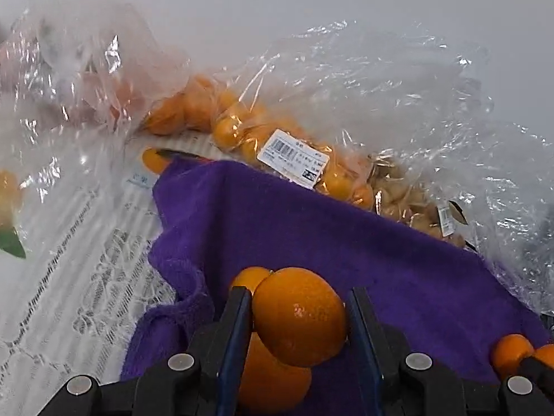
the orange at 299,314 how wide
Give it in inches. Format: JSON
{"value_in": 1.2}

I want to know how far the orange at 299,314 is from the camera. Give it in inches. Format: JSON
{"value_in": 4.1}

